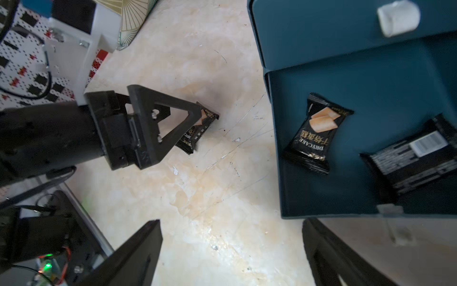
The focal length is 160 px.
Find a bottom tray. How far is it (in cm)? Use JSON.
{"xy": [394, 81], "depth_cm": 19.3}
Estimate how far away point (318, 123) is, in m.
0.189
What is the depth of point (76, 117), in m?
0.142
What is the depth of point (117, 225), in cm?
28.3
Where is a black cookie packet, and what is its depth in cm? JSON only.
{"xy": [186, 144], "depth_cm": 25.8}
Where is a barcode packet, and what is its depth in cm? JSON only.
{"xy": [413, 157], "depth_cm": 15.9}
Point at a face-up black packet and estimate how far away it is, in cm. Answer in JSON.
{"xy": [307, 149], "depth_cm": 19.1}
